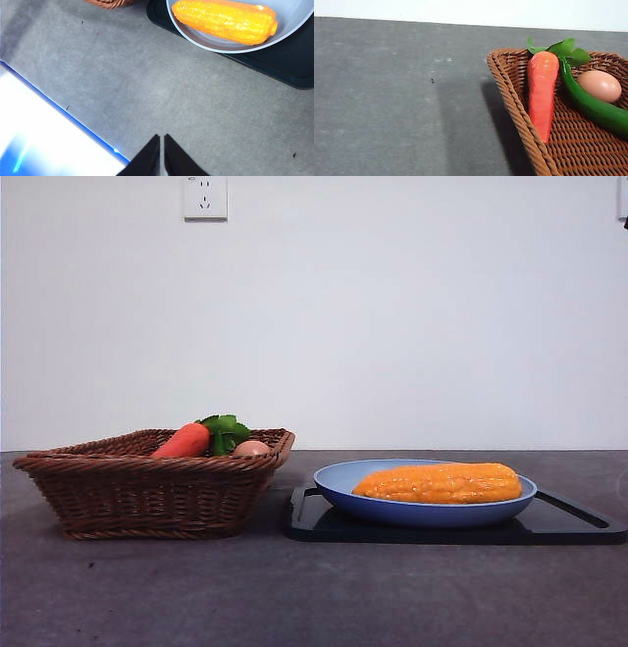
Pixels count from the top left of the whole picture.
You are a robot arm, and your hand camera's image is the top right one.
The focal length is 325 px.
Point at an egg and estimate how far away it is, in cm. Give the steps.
Position in the image: (599, 86)
Edge pixels: (582, 73), (619, 96)
Apparent size = √((619 − 582)² + (96 − 73)²) = 44 px
Actual size ≈ 5.6 cm
Depth = focal length × actual size / apparent size = 325 × 5.6 / 44 = 41.4 cm
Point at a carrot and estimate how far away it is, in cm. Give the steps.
Position in the image: (542, 94)
Edge pixels: (529, 98), (553, 98)
Apparent size = 553 − 529 = 24 px
Actual size ≈ 2.8 cm
Depth = focal length × actual size / apparent size = 325 × 2.8 / 24 = 37.9 cm
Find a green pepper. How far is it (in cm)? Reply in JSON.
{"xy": [608, 115], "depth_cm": 37.1}
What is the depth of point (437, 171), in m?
0.311
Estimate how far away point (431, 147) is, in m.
0.340
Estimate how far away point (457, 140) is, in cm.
35.6
